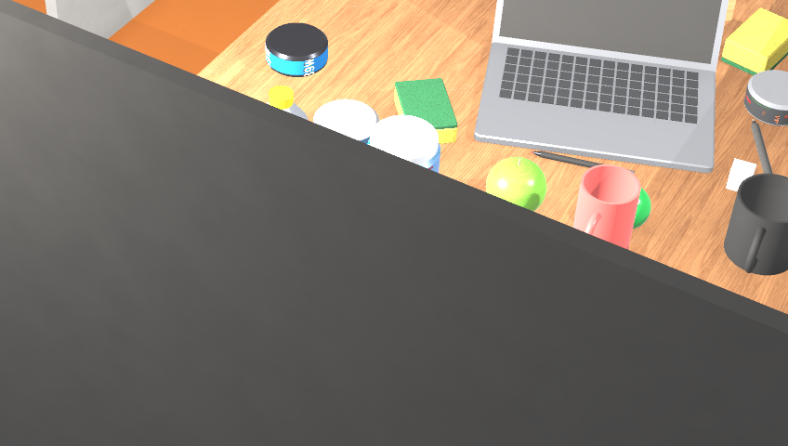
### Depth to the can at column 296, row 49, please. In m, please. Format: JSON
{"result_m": 2.07}

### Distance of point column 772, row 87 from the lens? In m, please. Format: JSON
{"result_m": 2.06}

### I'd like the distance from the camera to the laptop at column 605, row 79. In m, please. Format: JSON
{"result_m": 2.09}

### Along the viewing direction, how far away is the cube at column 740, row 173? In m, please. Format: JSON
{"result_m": 1.94}

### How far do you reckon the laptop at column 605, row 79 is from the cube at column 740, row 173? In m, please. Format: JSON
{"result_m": 0.25}

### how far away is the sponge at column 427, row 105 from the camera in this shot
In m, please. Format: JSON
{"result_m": 2.00}

